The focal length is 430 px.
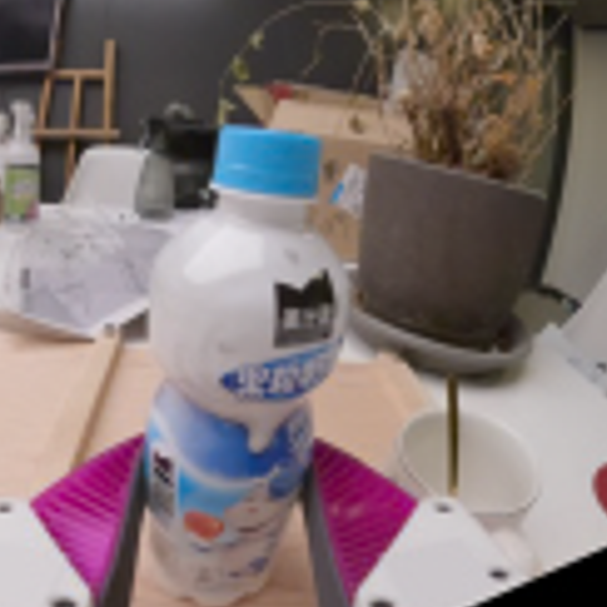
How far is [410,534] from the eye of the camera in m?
0.093

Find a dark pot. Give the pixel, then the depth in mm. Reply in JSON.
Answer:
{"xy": [455, 241], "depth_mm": 404}

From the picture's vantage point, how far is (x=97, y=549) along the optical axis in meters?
0.080

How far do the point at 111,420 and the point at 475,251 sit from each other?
1.159 feet

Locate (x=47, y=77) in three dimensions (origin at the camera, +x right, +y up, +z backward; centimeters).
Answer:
(-135.6, 124.3, -183.3)

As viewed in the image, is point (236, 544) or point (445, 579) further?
point (236, 544)

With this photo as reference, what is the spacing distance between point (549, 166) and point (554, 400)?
3.761 metres

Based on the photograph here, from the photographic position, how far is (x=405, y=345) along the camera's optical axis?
0.417 meters

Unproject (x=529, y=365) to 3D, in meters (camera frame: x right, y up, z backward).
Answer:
(0.293, -0.082, -0.497)

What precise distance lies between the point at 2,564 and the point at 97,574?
21 mm

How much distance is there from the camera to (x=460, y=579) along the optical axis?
7.3cm

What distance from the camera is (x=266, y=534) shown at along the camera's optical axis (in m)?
0.134

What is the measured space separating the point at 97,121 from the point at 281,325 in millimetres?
2468

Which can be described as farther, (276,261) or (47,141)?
(47,141)

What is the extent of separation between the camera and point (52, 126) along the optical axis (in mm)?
1980

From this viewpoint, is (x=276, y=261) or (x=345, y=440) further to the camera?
(x=345, y=440)

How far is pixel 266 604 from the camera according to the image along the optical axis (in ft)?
0.577

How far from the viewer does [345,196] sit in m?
0.676

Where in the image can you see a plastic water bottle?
(241,395)
